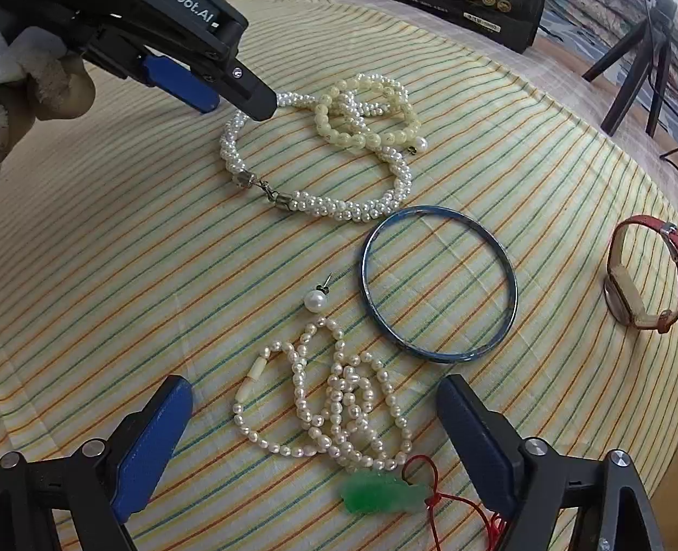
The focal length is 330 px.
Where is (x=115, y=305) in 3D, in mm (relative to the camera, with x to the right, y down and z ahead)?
(-96, 12, 120)

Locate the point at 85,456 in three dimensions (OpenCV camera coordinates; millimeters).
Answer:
(-61, 44, 55)

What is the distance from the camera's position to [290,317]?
0.123 metres

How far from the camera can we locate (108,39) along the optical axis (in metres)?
0.109

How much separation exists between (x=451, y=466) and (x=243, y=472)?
7.3cm

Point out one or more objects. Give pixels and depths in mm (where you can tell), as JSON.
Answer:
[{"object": "black tripod", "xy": [638, 71]}, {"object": "striped cloth", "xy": [103, 262], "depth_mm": 129}]

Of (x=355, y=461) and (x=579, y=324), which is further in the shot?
(x=579, y=324)

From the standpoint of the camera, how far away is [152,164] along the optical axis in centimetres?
15.7

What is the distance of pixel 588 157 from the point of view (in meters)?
0.187

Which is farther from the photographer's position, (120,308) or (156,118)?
(156,118)

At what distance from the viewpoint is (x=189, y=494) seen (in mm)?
90

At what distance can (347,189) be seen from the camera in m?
0.153

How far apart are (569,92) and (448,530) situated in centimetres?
38.2

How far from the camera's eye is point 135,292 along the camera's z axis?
0.124 metres

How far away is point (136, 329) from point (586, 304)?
0.205m

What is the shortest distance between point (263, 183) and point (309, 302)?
6.5 centimetres

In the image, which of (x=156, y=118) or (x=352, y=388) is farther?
(x=156, y=118)

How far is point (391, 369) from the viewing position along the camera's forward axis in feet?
0.381
